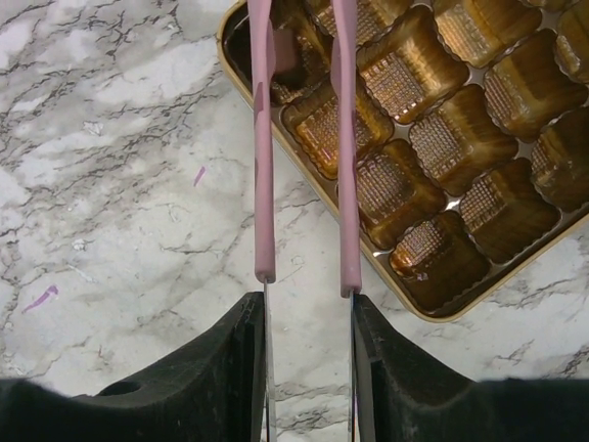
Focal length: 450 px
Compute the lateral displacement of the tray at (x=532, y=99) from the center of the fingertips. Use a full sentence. Lining my fingers up with the tray at (x=532, y=99) takes a sideways move of 123 millimeters right.
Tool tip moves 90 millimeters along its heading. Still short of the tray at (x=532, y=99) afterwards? yes
